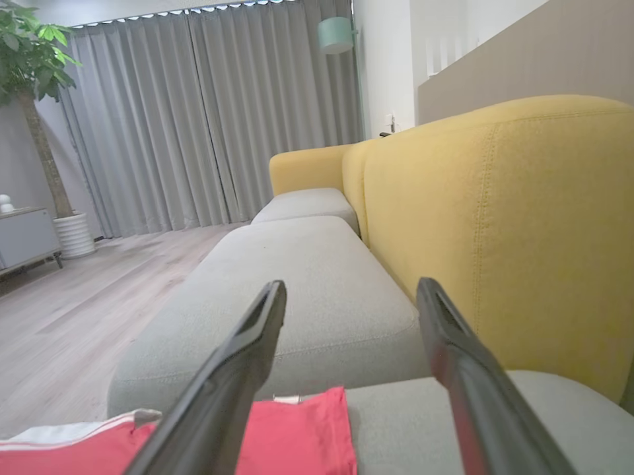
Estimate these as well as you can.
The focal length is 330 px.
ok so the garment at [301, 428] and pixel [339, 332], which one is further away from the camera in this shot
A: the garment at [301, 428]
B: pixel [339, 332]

B

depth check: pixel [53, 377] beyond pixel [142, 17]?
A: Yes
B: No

B

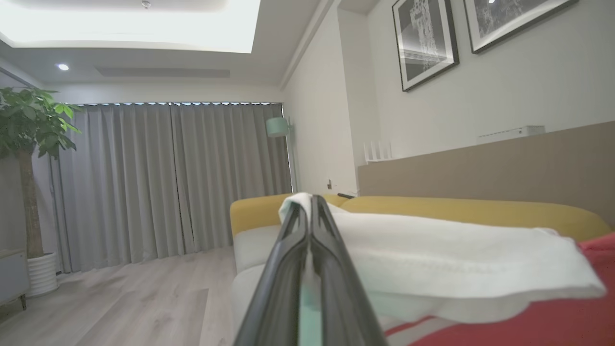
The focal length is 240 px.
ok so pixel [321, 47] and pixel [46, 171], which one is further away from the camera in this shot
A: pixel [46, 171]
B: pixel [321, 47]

A

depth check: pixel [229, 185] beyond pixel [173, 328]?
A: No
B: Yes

B

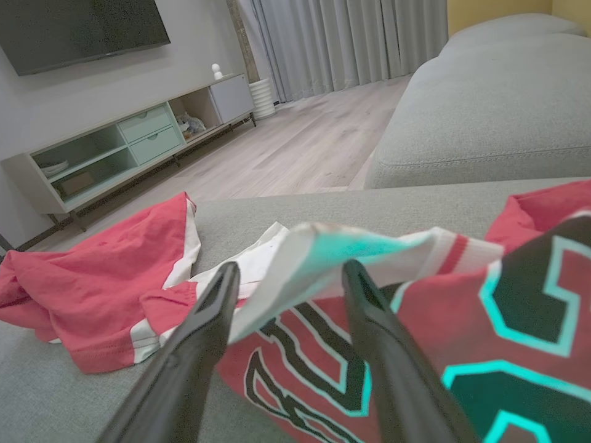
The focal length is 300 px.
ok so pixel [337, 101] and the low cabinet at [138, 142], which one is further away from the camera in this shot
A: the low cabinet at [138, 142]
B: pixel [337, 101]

B

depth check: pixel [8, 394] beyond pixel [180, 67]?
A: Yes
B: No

B

